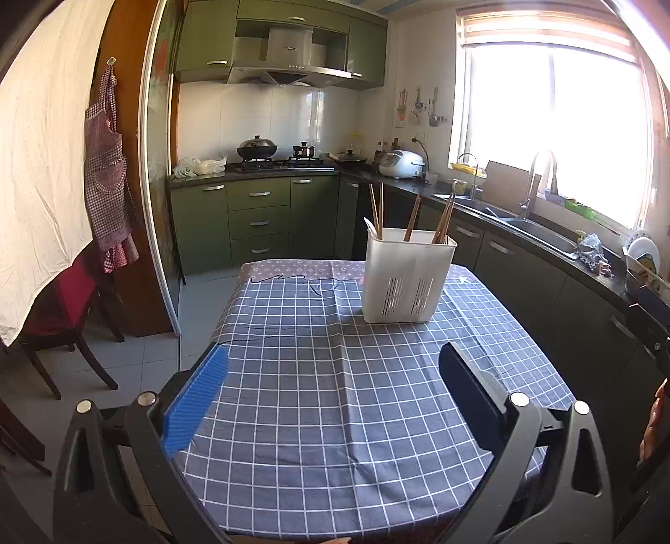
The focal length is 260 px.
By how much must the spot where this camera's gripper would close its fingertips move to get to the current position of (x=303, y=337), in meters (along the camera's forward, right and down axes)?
(0.279, -0.047, 0.069)

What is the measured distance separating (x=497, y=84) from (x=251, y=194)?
1948 millimetres

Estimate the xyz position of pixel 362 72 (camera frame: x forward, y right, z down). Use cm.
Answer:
(170.4, 25.6, -173.8)

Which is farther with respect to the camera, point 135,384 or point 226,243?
point 226,243

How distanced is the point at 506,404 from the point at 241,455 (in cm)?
27.5

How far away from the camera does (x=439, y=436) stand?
0.253m

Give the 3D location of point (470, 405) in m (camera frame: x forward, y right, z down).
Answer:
(0.076, 0.051, 0.048)

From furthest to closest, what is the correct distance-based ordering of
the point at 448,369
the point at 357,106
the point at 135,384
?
the point at 357,106
the point at 135,384
the point at 448,369

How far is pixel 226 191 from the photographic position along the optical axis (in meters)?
1.609

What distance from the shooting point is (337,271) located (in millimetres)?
615

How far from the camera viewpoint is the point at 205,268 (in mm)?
1806

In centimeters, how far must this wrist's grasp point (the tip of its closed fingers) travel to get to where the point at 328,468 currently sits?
19.6

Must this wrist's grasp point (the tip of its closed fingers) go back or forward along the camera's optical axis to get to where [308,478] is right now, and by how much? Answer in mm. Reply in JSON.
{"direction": "forward", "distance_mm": 76}

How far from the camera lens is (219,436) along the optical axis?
237 millimetres

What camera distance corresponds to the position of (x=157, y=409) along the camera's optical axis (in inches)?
2.40

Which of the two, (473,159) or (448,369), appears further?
(473,159)

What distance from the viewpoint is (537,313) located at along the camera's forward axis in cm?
74.1

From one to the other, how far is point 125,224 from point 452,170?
6.629 feet

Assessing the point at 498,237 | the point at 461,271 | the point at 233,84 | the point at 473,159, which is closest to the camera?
the point at 461,271

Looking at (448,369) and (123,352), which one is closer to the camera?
(448,369)

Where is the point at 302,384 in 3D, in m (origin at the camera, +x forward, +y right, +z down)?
(0.327, -0.041, 0.150)

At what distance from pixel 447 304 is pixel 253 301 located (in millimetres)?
401

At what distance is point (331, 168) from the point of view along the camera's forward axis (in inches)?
75.84

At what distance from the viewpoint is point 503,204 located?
4.020ft

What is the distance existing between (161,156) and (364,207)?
1420 millimetres

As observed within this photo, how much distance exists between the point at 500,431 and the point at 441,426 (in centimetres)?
26.8

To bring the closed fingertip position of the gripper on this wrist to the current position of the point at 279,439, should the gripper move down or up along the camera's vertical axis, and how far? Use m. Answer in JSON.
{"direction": "down", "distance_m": 0.155}
